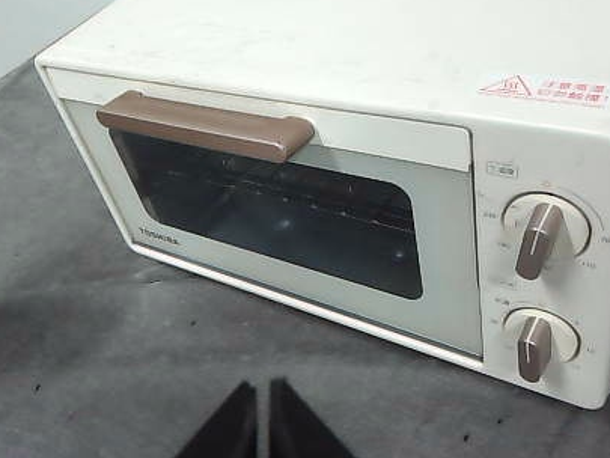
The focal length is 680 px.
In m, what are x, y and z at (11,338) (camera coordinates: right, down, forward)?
(-0.237, 0.088, 0.535)

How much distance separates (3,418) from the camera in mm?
476

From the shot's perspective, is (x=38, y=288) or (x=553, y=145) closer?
(x=553, y=145)

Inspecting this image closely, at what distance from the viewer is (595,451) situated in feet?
1.256

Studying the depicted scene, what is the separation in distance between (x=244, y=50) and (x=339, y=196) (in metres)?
0.133

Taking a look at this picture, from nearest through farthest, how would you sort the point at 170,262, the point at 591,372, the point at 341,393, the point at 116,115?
the point at 591,372 → the point at 116,115 → the point at 341,393 → the point at 170,262

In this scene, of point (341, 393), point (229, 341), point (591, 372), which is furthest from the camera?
point (229, 341)

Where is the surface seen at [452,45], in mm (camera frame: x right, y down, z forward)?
(70, -88, 334)

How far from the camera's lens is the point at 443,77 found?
12.40 inches

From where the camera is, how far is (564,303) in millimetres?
330

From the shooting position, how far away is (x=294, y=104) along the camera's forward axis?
1.118ft

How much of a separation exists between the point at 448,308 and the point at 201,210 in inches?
9.26

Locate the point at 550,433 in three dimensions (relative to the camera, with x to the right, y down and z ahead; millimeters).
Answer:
(139, 116, 395)

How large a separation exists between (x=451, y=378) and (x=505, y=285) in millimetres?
113

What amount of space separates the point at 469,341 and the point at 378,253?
73 millimetres

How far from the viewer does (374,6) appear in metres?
0.383

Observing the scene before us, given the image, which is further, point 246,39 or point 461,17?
point 246,39

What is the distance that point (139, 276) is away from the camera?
0.563 m

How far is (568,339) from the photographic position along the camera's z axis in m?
0.341

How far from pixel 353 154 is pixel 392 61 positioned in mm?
49

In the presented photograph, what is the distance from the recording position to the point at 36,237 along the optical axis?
2.068 feet

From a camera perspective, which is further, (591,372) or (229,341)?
(229,341)

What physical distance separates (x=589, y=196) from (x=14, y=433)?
1.304 ft
